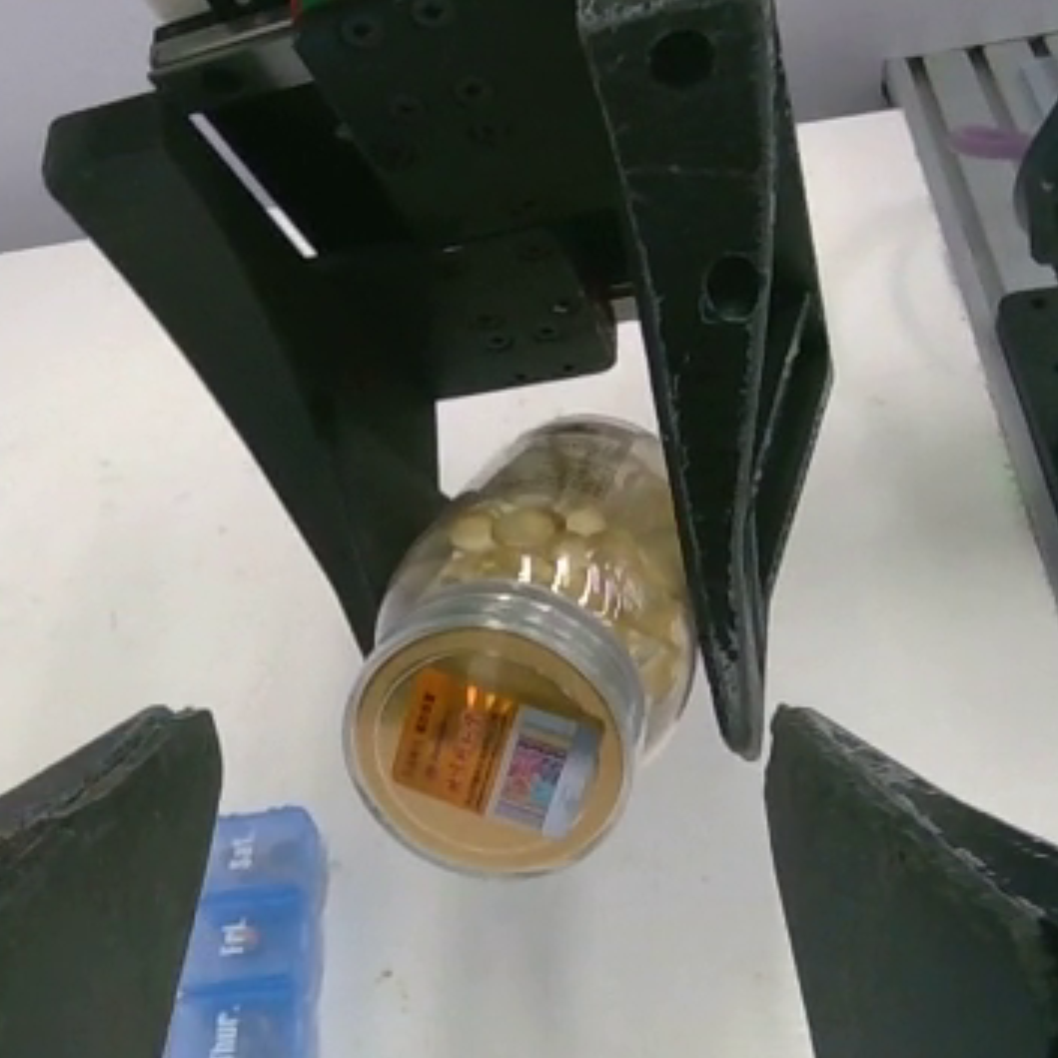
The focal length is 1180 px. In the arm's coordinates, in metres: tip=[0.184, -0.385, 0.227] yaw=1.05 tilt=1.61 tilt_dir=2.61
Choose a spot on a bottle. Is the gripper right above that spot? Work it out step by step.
Bottle: at (526, 675)
Going straight down, the gripper lands at: (502, 783)
Gap right in the image ≈ 0.006 m
Gap up in the image ≈ 0.007 m
Image right, in the arm's axes = (cos(yaw), sin(yaw)) = (cos(1.05), sin(1.05)) = (0.498, 0.867)
Image up, in the arm's axes = (-sin(yaw), cos(yaw)) = (-0.867, 0.498)
Move = gap right × image right + gap up × image up = 0.006 × (0.498, 0.867) + 0.007 × (-0.867, 0.498) = (-0.003, 0.009) m
Target = tip + move = (0.184, -0.385) + (-0.003, 0.009) = (0.181, -0.376) m
Length of the move = √((-0.003)² + 0.009²) = 0.009 m
Lined up (within 0.02 m)? 0.009 < 0.02, so yes
